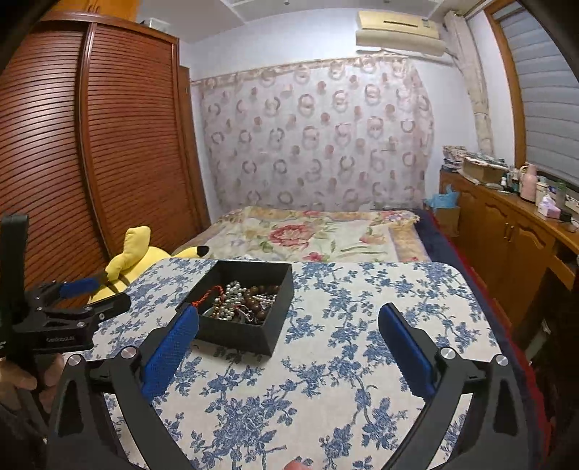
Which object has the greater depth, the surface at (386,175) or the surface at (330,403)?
The surface at (386,175).
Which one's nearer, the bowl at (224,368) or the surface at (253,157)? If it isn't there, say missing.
missing
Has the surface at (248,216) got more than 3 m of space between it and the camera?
No.
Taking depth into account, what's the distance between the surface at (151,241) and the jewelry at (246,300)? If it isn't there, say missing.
0.99 m.
